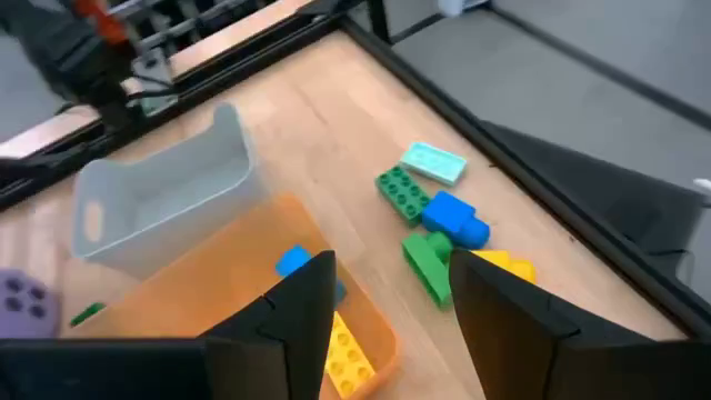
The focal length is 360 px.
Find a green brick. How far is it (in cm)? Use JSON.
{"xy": [396, 183], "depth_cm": 36.9}
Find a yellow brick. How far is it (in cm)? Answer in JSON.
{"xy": [349, 368], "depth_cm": 27.6}
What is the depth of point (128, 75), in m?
0.519
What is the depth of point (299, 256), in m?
0.321
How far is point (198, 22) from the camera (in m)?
1.855
